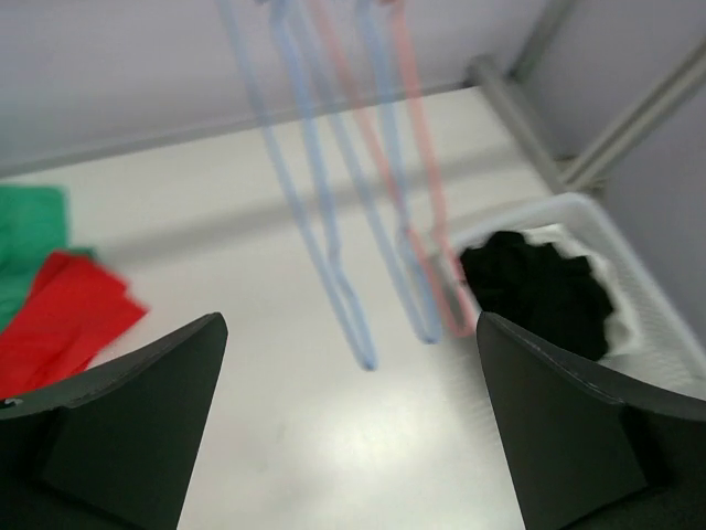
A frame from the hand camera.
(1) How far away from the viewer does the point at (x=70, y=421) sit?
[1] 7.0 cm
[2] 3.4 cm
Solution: 1
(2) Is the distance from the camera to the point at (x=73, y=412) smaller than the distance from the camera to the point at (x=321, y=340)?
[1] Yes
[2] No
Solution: 1
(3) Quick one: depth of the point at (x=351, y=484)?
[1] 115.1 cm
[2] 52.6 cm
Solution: 2
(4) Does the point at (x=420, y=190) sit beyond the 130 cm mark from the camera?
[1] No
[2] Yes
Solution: 1
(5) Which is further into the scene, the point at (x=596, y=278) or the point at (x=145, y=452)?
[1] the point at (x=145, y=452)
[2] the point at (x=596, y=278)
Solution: 2
